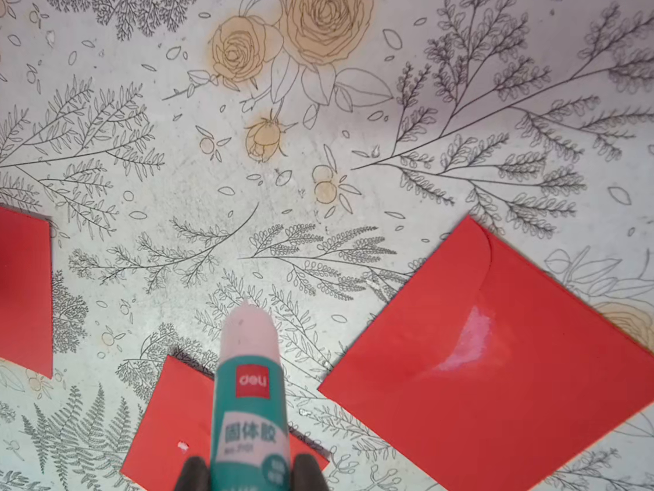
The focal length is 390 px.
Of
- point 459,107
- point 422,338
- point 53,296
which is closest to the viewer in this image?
point 459,107

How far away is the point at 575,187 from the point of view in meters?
0.19

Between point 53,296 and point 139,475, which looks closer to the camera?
point 53,296

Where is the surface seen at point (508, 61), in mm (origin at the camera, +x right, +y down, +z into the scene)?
(70, -68, 177)

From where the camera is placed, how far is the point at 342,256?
20.2 cm

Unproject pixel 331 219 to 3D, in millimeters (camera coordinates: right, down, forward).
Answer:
(1, -12, 199)

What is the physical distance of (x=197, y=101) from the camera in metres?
0.19

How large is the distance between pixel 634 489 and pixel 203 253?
0.770 feet

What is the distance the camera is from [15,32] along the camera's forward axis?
0.19 metres

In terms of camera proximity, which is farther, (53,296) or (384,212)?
(53,296)

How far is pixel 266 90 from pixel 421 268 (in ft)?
0.35

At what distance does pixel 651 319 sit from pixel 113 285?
0.875 feet

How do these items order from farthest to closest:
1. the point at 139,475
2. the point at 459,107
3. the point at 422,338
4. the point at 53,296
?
the point at 139,475
the point at 53,296
the point at 422,338
the point at 459,107

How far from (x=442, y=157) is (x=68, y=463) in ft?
1.05

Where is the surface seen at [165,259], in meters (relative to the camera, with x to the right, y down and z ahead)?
(-0.094, 0.007, 0.214)

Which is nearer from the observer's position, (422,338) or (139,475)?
(422,338)

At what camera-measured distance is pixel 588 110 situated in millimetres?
179

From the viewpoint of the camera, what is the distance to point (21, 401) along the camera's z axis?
0.25 m

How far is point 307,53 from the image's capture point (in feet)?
0.60

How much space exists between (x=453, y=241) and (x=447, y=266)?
0.01 metres

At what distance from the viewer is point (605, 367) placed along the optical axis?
20.2 centimetres

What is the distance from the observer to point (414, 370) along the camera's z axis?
0.21 m

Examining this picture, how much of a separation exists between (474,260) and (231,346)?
0.421 feet
